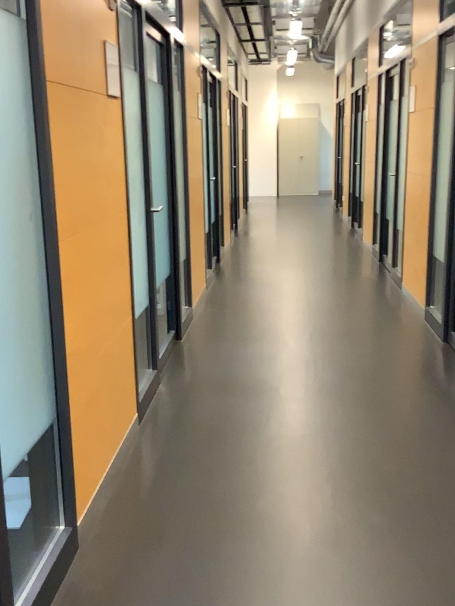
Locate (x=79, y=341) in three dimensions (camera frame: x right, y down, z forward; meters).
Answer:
(-0.52, 0.13, 2.48)

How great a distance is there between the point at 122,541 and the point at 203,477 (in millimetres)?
549

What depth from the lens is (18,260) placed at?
6.71 ft

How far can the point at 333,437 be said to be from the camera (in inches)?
133

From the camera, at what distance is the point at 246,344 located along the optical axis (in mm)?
4937

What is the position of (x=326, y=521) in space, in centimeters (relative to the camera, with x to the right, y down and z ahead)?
(36, 80, 263)

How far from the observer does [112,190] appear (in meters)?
2.88

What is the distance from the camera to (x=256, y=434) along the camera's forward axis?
343 cm

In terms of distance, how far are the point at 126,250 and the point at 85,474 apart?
3.51 feet

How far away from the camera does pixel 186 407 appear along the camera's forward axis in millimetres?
3823

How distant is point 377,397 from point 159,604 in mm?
2014

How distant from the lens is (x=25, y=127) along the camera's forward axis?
2.10 meters

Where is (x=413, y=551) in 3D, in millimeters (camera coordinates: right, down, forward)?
(632, 845, 2436)

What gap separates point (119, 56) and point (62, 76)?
959 mm

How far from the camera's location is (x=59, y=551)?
2.31 metres

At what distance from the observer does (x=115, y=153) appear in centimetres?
290
